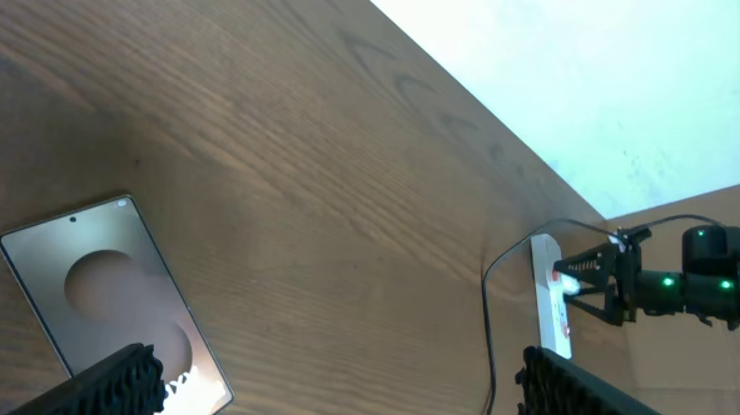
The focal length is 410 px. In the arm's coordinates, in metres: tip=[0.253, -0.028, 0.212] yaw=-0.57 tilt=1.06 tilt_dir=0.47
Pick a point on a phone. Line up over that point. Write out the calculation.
Phone: pixel (87, 263)
Where the gripper would land: (106, 381)
Error right in the picture: about -0.028 m
Error up in the picture: about 0.068 m
Picture right, in the arm's axes = (cos(yaw), sin(yaw)) = (cos(-0.57), sin(-0.57)) = (0.842, -0.540)
Picture up, in the arm's axes = (-sin(yaw), cos(yaw)) = (0.540, 0.842)
Move = error right * picture right + error up * picture up = -0.028 * (0.842, -0.540) + 0.068 * (0.540, 0.842) = (0.013, 0.072) m
Target = tip + move = (0.253, -0.028) + (0.013, 0.072) = (0.266, 0.044) m
Distance to move = sqrt(0.013^2 + 0.072^2) = 0.073 m
Lined up already (within 0.02 m)? 0.073 >= 0.02, so no
